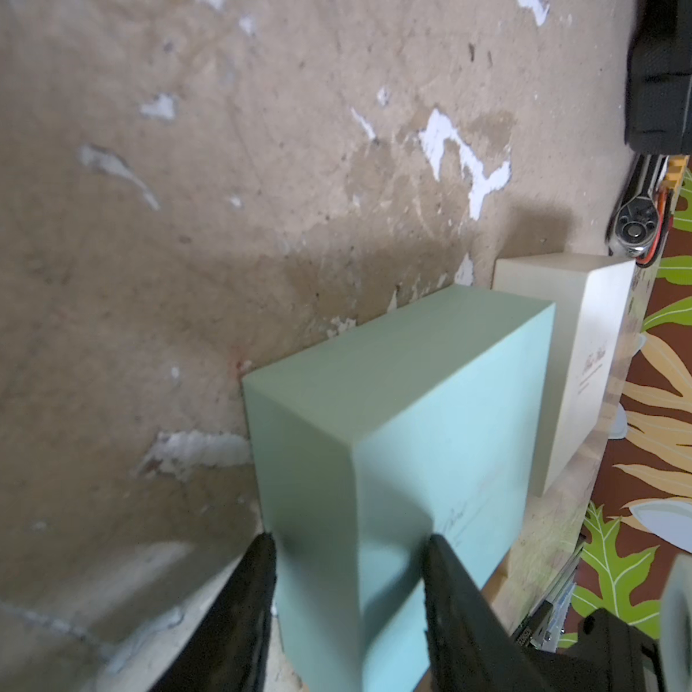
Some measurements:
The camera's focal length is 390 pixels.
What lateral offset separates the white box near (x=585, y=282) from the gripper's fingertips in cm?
9cm to the right
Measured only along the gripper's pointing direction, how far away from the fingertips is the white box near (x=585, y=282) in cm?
7cm
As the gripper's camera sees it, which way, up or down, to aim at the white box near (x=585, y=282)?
up
